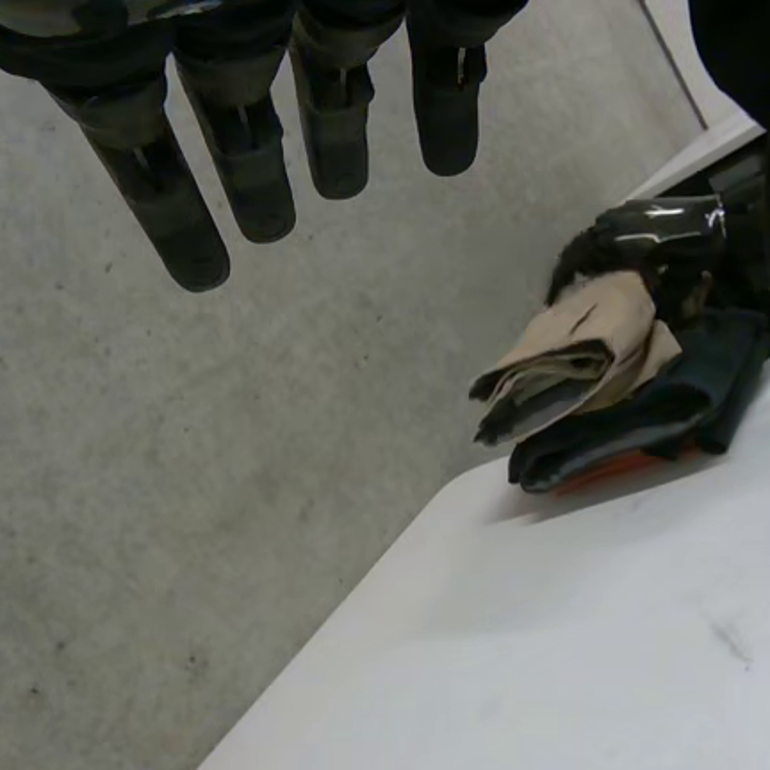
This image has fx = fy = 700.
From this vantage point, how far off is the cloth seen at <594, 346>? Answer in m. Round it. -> Roughly 0.57 meters
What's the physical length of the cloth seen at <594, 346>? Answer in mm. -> Roughly 173 millimeters
